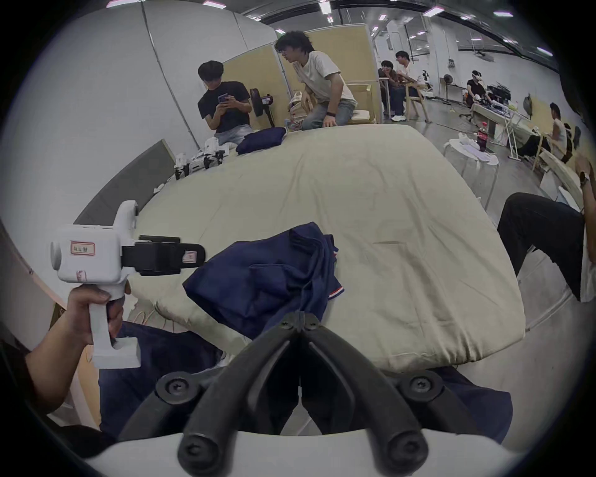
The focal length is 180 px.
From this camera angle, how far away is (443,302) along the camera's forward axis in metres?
0.22

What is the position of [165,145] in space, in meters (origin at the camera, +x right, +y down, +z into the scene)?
(-1.287, -0.908, 1.238)

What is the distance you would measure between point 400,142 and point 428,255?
61.4 centimetres

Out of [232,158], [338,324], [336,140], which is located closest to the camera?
[338,324]

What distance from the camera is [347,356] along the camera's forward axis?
0.06 m

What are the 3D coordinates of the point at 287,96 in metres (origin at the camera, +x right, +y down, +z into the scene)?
(-0.119, -1.634, 1.596)

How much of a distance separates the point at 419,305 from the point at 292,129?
1.86 meters

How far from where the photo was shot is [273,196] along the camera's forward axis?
550 mm

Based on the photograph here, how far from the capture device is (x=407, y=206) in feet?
1.25

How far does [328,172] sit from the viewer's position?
1.839ft

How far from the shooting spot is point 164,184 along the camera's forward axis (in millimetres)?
1274

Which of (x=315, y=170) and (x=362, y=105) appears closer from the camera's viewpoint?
(x=315, y=170)

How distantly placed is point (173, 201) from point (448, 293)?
124.3 centimetres

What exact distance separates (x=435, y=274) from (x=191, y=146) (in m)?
2.28

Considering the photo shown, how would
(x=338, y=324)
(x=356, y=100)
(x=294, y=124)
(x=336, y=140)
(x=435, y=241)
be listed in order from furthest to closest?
(x=294, y=124) > (x=356, y=100) > (x=336, y=140) > (x=435, y=241) > (x=338, y=324)

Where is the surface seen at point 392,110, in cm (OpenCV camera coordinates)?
(161.9, -220.4, 221.7)

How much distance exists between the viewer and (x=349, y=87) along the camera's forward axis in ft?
3.97

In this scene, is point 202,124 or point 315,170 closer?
point 315,170

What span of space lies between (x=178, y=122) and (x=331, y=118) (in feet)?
5.33

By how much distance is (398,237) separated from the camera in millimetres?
333

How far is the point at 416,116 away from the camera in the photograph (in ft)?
7.33

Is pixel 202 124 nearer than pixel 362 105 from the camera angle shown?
No

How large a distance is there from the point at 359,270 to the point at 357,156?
485 mm
